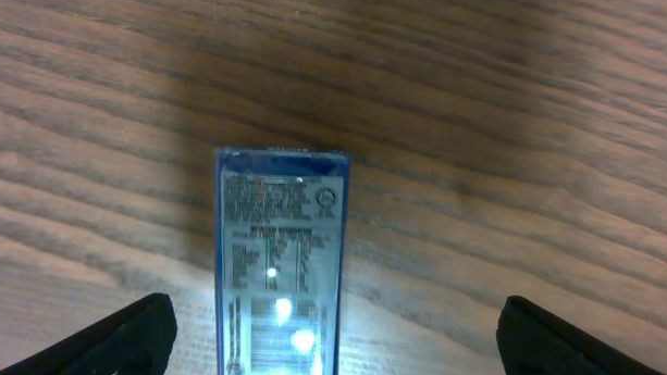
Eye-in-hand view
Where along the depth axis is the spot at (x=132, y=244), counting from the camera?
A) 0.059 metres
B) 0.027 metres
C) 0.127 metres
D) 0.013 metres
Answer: C
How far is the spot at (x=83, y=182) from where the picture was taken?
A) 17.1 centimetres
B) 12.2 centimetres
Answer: B
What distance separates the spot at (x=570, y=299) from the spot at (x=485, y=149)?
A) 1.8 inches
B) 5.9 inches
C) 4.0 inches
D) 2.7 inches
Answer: D
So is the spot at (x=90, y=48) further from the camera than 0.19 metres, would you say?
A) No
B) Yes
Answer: A
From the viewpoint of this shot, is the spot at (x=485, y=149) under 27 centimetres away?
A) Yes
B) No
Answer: A
